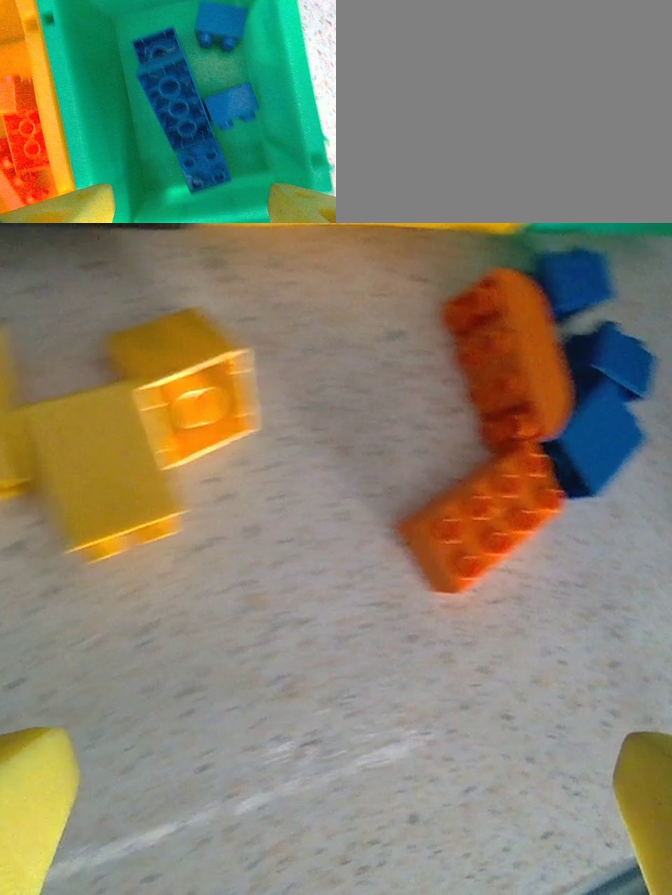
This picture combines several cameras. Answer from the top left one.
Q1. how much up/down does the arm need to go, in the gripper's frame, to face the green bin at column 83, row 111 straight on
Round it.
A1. 2 cm up

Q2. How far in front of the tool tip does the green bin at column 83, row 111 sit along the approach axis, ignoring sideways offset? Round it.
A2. 4 cm

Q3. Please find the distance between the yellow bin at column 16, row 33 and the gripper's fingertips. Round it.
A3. 18 cm

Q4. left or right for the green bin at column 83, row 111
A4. Left

